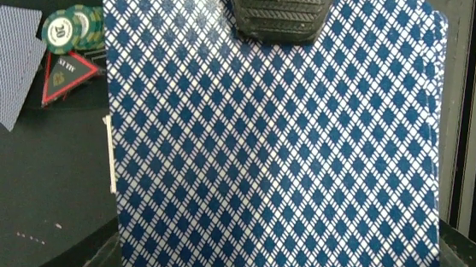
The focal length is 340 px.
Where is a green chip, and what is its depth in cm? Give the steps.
Position in the image: (61, 30)
Edges: (47, 46), (75, 18)
Apparent size = √((75 - 47)² + (46 - 18)²) = 40 px
Actual size ≈ 3.6 cm
Depth = focal length · actual size / apparent size = 340 · 3.6 / 40 = 30.6 cm
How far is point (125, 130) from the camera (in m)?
0.064
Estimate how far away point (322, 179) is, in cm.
6.6
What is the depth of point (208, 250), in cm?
6.7
